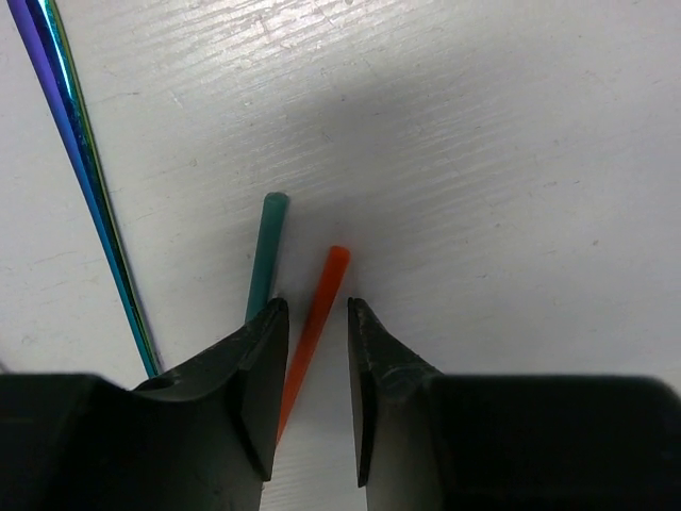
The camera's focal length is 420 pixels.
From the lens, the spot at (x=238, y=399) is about 0.076m away.
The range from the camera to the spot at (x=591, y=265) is 0.144m.
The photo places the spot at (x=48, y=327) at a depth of 0.154m.
